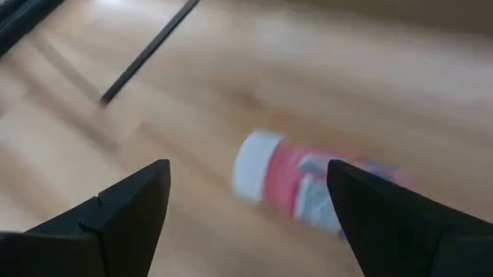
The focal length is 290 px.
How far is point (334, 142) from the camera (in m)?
0.184
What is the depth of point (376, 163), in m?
0.170
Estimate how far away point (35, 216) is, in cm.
21.7
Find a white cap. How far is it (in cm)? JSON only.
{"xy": [261, 142], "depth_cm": 16.1}
